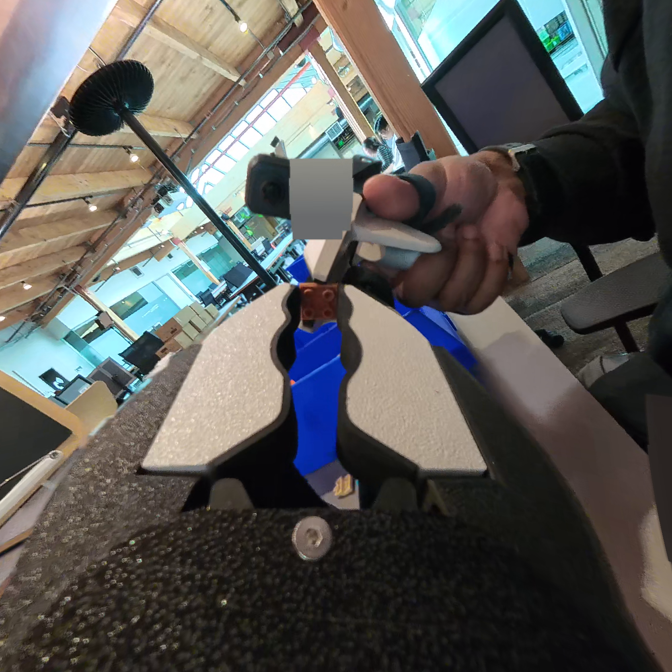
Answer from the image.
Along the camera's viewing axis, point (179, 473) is 6.1 cm out.
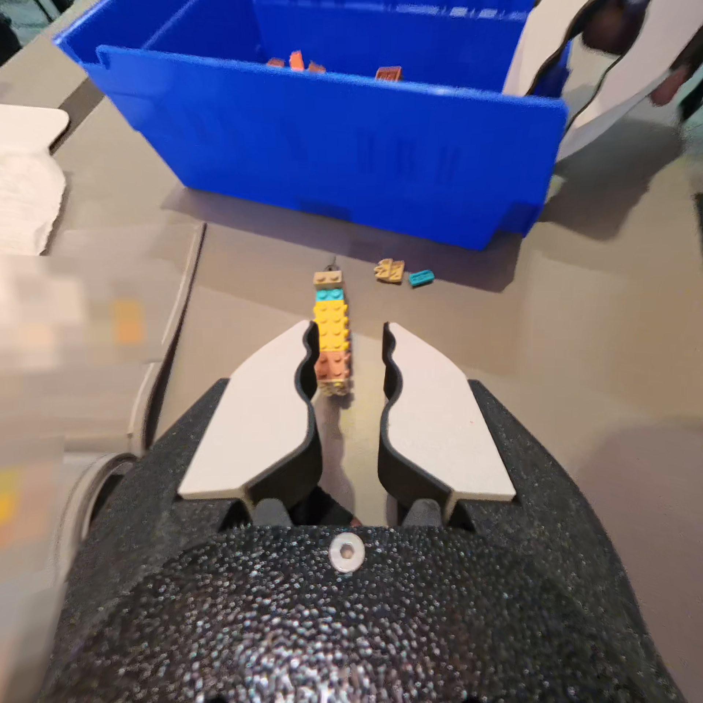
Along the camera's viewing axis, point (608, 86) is 16.0 cm out.
